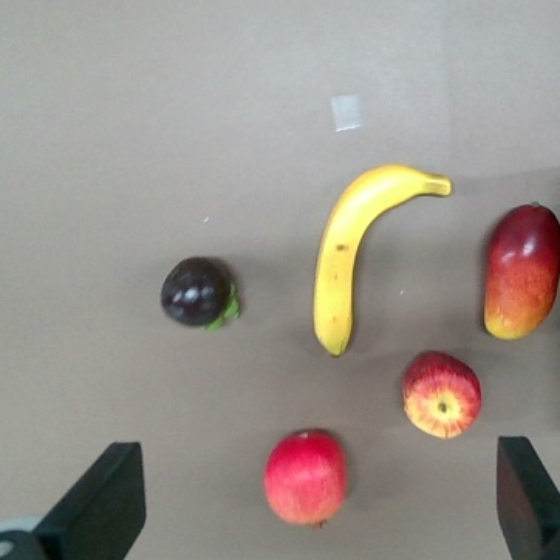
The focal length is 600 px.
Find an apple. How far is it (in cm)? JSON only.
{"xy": [444, 395], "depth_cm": 51.1}
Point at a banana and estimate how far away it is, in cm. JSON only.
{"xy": [339, 251], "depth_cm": 52.1}
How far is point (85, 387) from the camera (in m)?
0.587
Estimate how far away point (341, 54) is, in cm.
53.4
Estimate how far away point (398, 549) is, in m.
0.604
